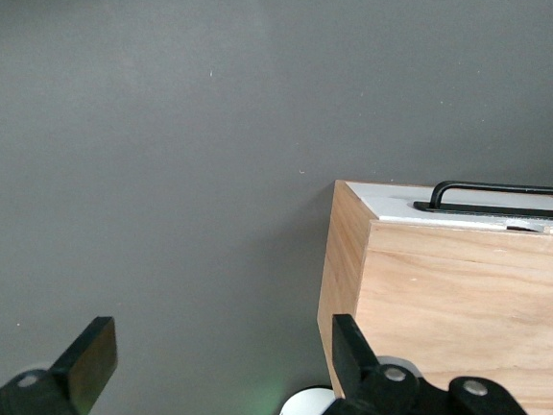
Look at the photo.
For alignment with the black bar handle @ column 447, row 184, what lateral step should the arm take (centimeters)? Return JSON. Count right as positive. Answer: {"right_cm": 23.9}
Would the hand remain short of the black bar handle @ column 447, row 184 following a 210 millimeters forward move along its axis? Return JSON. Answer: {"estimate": true}
